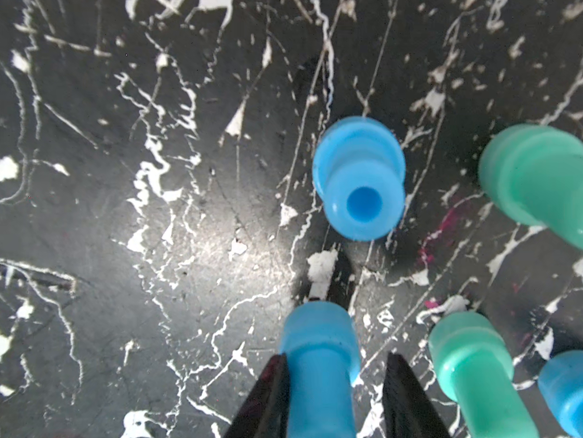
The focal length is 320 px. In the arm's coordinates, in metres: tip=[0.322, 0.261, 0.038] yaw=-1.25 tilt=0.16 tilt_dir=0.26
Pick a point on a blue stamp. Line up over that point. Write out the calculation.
Blue stamp: pixel (321, 375)
Spot straight below the gripper: (341, 371)
Error right in the image: about -0.005 m
Error up in the image: about 0.005 m
Image right, in the arm's axes = (cos(yaw), sin(yaw)) = (cos(-1.25), sin(-1.25)) = (0.315, -0.949)
Image up, in the arm's axes = (-sin(yaw), cos(yaw)) = (0.949, 0.315)
Move = error right * image right + error up * image up = -0.005 * (0.315, -0.949) + 0.005 * (0.949, 0.315) = (0.003, 0.006) m
Target = tip + move = (0.322, 0.261) + (0.003, 0.006) = (0.325, 0.267) m
Distance to move = sqrt(0.003^2 + 0.006^2) = 0.007 m
Already lined up (within 0.02 m)? 0.007 < 0.02, so yes
